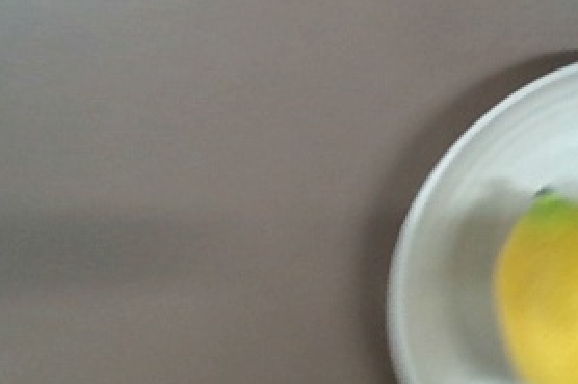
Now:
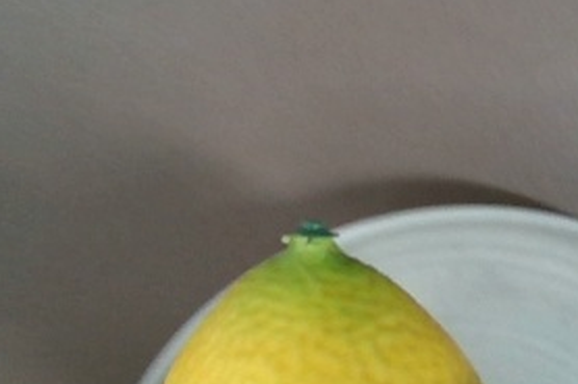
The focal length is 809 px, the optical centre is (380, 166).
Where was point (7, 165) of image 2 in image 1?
[261, 134]
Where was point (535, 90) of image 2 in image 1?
out of view
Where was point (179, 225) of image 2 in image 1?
[384, 139]
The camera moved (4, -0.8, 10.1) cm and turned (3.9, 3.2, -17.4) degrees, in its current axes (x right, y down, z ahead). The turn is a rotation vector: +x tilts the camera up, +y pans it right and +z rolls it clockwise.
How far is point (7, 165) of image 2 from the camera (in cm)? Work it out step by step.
Match in image 1: (261, 134)
Lens distortion: small
With the camera's turn undone = (261, 134) rotated by (-3.9, -3.2, 17.4) degrees = (222, 147)
Shift in x = 222 − 7 = 215 px
Pixels from centre = 222 − 380 = -158 px
Depth = (focal length × move right − pixels from centre × move ahead) ÷ shift = (809 × 4 − (-158) × 10.1) ÷ 215 = (3236 − (-1595.8)) ÷ 215 = 4831.8 ÷ 215 = 22.5 cm
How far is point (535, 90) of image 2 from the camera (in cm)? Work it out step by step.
Match in image 1: out of view, so can't triangulate
Depth ≈ 22.1 cm
